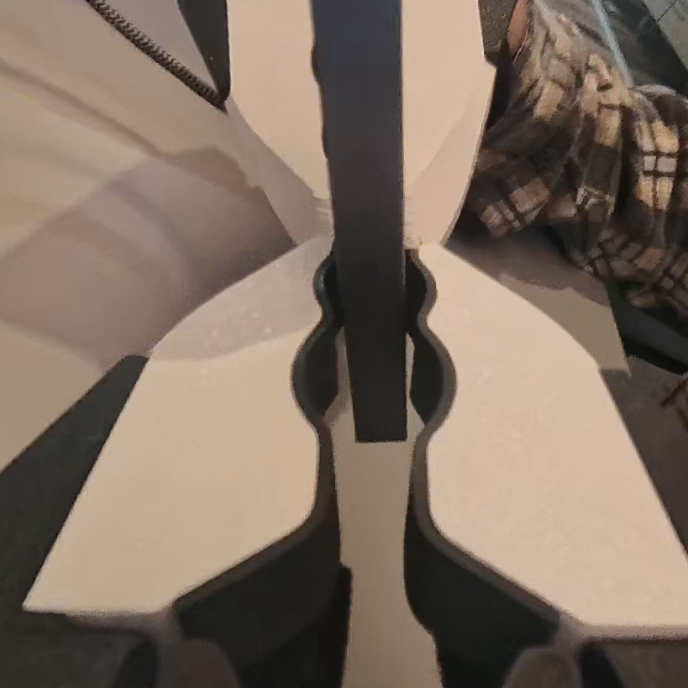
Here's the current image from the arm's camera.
Compute the depth of the surface at [643, 102] in camera coordinates. Round it.
=> ~37 cm.
what depth is the surface at [208, 279] at
Round it.
=> ~27 cm.
i need the depth for the surface at [547, 354]
Round it.
=> ~10 cm.
Would the surface at [669, 25] be more than 510 cm from the camera in this shot? Reply YES or NO.
=> NO.
How much larger is the depth of the surface at [196, 199] than that of the surface at [414, 88]? Round it.
=> ~14 cm.
the depth at the surface at [163, 473]? Round it.
=> ~8 cm.
